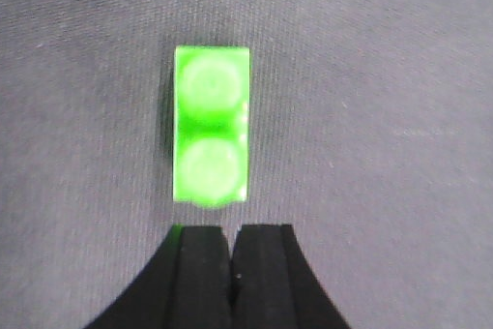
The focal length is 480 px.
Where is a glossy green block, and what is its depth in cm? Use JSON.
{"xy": [211, 74], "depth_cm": 18.7}
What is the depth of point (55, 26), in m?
0.213
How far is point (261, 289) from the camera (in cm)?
8.3
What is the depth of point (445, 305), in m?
0.234
